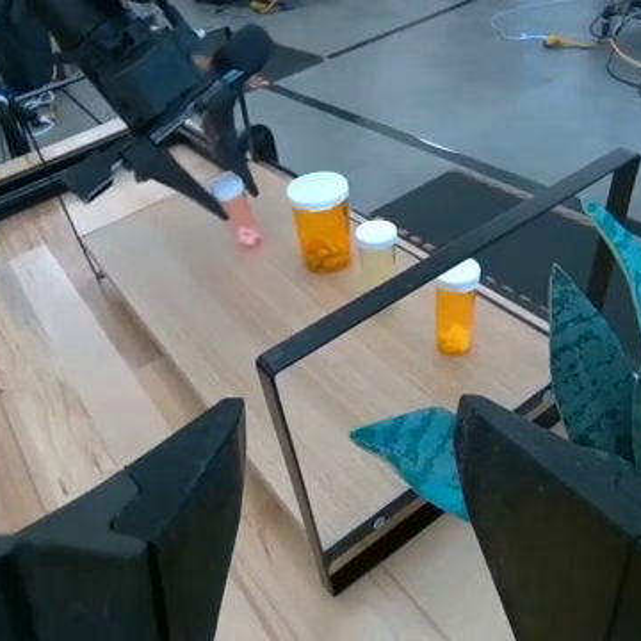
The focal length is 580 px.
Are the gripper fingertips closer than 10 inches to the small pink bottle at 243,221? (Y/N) N
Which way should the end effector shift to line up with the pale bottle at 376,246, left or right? right
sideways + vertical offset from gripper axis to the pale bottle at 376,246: right 1.5 inches, down 1.2 inches
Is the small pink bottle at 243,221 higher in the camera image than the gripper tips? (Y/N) Y
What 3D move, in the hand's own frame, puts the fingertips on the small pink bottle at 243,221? left 2.3 inches, down 1.4 inches, forward 15.2 inches
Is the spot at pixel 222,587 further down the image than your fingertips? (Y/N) Y
